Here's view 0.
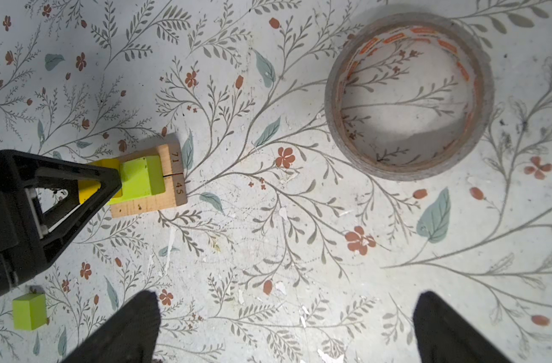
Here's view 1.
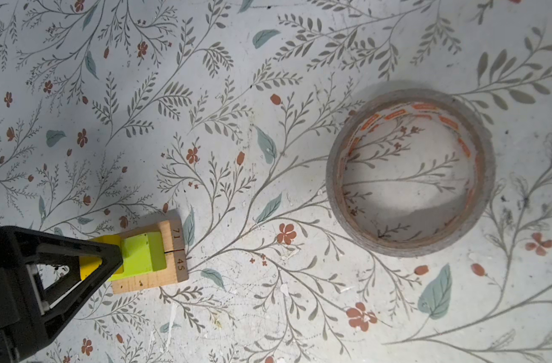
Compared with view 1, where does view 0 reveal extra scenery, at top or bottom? bottom
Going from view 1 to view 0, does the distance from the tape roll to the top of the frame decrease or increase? decrease
